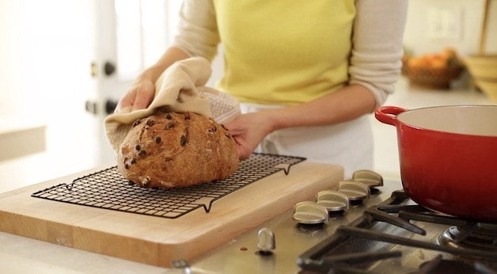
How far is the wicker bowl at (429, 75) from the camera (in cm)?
260.4
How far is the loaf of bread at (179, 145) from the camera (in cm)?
91.5
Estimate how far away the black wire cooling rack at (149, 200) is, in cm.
92.7
